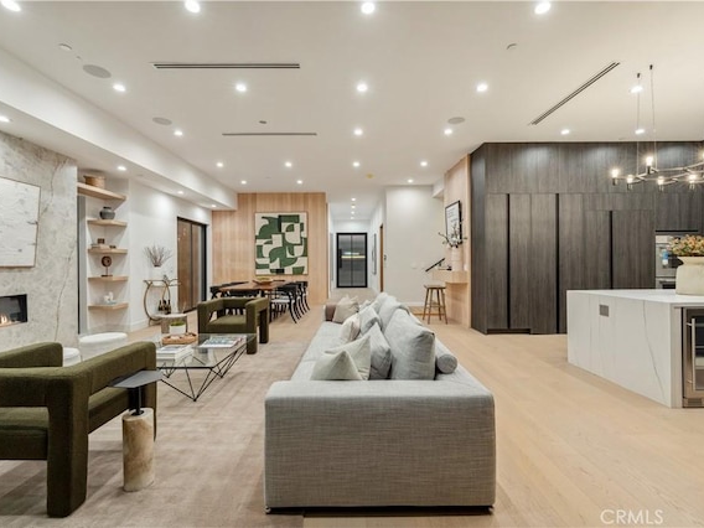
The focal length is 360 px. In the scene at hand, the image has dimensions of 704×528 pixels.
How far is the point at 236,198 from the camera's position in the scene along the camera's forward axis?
34.3 ft

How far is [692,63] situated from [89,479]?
621cm

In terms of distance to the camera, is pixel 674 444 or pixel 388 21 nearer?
pixel 674 444

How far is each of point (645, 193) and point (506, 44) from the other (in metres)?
4.62

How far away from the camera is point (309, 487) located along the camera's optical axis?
1.77 meters

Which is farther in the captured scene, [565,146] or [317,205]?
[317,205]

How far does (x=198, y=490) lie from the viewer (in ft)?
6.57

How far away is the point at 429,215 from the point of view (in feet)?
31.2

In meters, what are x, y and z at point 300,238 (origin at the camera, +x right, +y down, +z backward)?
(-1.48, -0.74, -10.47)

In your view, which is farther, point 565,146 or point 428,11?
point 565,146

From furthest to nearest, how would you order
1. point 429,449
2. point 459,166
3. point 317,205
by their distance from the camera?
point 317,205
point 459,166
point 429,449

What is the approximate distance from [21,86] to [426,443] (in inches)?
189

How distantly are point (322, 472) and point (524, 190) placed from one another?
5883 millimetres

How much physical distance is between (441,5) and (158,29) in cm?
234

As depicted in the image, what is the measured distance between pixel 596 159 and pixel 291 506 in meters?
6.97

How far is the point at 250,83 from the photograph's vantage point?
4.01 m

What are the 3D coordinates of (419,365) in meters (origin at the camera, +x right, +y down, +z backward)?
(0.38, 0.57, -2.06)

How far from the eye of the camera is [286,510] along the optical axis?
1831 mm

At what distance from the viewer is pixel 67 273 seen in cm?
510

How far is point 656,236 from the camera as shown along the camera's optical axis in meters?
6.15

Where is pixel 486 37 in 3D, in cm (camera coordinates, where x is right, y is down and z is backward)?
(119, -200, -321)

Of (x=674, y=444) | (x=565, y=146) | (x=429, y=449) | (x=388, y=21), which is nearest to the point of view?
(x=429, y=449)

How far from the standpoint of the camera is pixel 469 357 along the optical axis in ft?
15.7
